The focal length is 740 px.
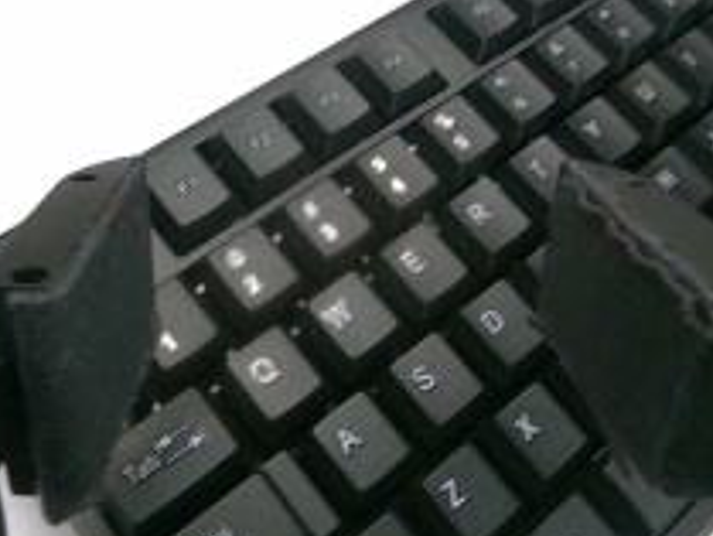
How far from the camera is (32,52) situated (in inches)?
7.00

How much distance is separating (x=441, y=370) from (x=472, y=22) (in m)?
0.087

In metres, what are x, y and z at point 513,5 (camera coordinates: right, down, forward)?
(0.038, -0.065, 0.188)

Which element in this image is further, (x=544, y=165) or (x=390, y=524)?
(x=544, y=165)

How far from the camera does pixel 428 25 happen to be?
0.180 meters

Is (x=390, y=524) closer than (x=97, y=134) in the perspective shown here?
Yes

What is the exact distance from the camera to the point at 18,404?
7.6 cm

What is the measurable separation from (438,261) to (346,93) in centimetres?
4.3

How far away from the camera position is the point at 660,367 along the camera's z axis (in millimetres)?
86

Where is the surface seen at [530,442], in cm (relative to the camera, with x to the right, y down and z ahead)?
(3.2, 3.2, 13.8)

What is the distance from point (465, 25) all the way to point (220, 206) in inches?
3.03

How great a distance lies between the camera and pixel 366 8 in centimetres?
20.4

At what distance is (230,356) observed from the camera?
135 mm

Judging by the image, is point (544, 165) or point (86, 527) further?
point (544, 165)

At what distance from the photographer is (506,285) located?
150 mm

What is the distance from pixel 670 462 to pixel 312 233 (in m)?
0.081

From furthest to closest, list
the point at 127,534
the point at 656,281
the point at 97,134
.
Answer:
the point at 97,134 → the point at 127,534 → the point at 656,281

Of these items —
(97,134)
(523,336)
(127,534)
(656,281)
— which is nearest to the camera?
(656,281)

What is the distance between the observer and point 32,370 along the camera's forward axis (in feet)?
0.244

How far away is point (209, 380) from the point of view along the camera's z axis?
0.134 meters

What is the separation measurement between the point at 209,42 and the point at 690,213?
133mm

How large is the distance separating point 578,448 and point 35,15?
162 mm

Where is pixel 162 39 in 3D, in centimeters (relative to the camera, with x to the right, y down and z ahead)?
(-5.0, -5.8, 18.7)
